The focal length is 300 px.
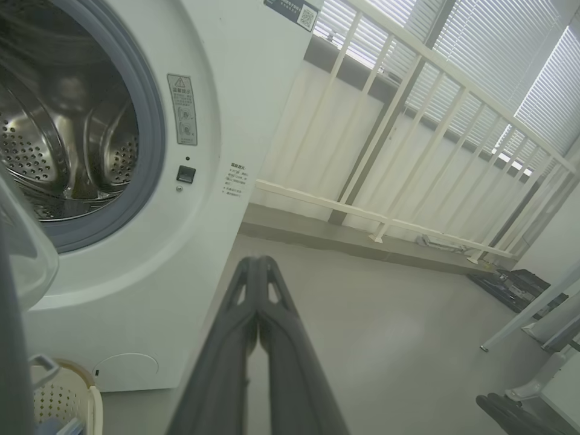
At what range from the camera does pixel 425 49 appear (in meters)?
1.212

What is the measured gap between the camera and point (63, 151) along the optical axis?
0.559 m

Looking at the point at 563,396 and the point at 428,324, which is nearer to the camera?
the point at 563,396

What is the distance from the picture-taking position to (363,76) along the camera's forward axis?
125.6cm

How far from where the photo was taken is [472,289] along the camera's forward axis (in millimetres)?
1820

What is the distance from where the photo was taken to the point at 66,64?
49.9 centimetres

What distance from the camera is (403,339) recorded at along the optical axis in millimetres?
1092

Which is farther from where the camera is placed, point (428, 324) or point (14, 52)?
point (428, 324)

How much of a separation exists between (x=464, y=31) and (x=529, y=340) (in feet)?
4.783

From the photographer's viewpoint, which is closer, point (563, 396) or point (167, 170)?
point (167, 170)

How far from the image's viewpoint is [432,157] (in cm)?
156.0

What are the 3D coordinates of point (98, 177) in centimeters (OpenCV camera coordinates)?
(-41.3, -8.6, 60.9)

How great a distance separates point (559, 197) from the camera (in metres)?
2.065

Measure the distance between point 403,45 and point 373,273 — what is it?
0.992 meters

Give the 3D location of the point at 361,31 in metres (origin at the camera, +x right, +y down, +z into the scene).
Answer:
(0.273, -0.710, 1.143)

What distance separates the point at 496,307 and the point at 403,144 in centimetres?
105.2

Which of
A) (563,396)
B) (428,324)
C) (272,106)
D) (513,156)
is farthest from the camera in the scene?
(513,156)

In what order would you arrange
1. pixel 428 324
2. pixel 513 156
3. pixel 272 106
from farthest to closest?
pixel 513 156
pixel 428 324
pixel 272 106

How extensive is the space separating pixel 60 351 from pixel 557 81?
90.65 inches

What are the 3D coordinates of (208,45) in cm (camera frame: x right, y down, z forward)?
(-8.6, -18.3, 30.7)

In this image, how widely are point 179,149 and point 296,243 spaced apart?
1094mm

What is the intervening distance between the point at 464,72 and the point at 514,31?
28.6 centimetres

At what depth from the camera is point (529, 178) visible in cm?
188.0
